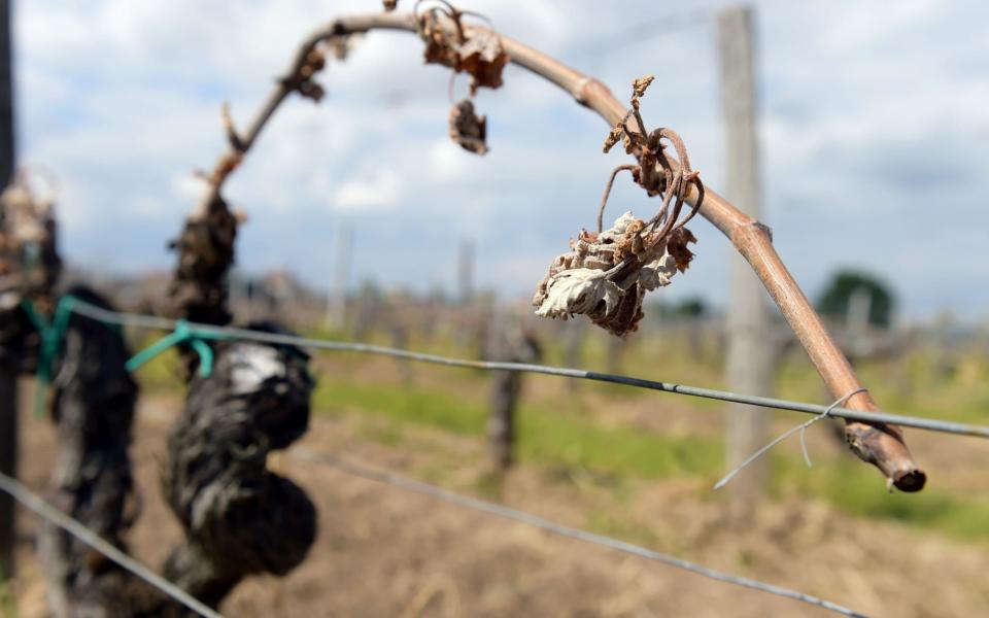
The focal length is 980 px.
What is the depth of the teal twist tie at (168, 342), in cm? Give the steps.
Edge pixels: (126, 362), (212, 368)
Physical span ~ 5.0 cm
Span in pixels = sqrt((212 - 126)**2 + (368 - 362)**2) = 86 px
Distance = focal length * physical span / span in pixels = 980 * 5.0 / 86 = 57.0 cm
